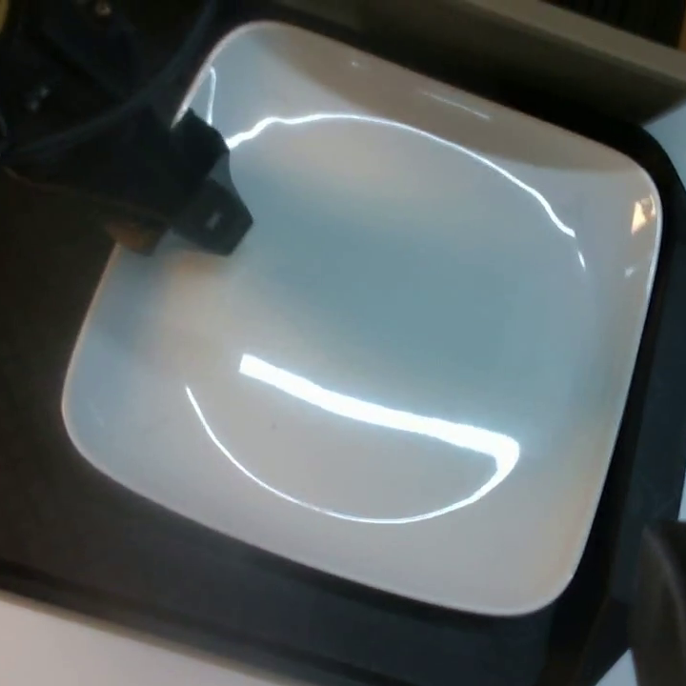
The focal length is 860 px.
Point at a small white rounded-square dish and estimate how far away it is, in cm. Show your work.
Location: (348, 387)
Endpoints: (287, 557), (465, 93)
Apparent span = sqrt((465 - 287)^2 + (557 - 93)^2) = 497 px
True span ≈ 24.4 cm
Depth = focal length * true span / apparent span = 860 * 24.4 / 497 = 42.2 cm
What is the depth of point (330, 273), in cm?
41.6
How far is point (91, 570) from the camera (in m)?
0.366
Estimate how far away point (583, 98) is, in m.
0.441
